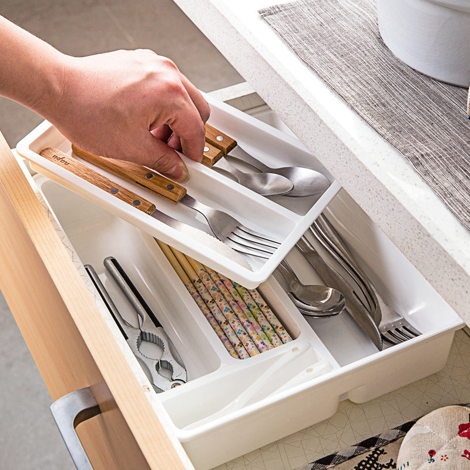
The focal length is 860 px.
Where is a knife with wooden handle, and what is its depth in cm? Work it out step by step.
Location: (124, 194)
Edge pixels: (41, 150), (231, 251)
Apparent span = √((231 − 41)² + (251 − 150)²) = 215 px
True span ≈ 15.3 cm
Depth = focal length × true span / apparent span = 860 × 15.3 / 215 = 61.2 cm
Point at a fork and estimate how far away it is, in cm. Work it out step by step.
Location: (181, 196)
Edge pixels: (73, 145), (274, 251)
Apparent span = √((274 − 73)² + (251 − 145)²) = 227 px
True span ≈ 16.3 cm
Depth = focal length × true span / apparent span = 860 × 16.3 / 227 = 61.8 cm
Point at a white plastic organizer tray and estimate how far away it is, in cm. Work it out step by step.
Location: (207, 192)
Edge pixels: (19, 152), (322, 208)
Apparent span = √((322 − 19)² + (208 − 152)²) = 308 px
True span ≈ 22.5 cm
Depth = focal length × true span / apparent span = 860 × 22.5 / 308 = 62.8 cm
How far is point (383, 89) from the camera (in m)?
0.526
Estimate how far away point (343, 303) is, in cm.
63.2
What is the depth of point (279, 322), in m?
0.620
